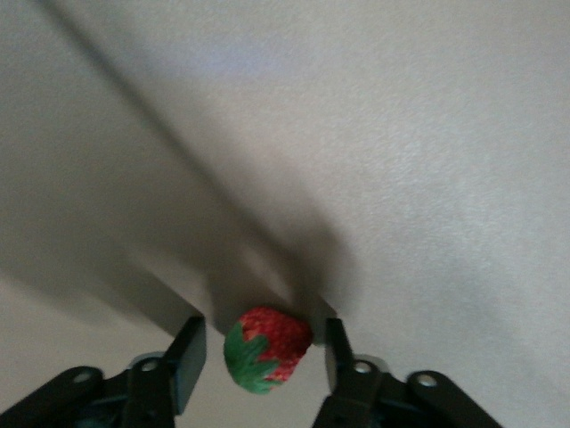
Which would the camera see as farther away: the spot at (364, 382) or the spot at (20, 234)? The spot at (20, 234)
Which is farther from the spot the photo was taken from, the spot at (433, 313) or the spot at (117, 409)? The spot at (433, 313)
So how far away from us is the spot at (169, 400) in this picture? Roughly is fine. 4 in
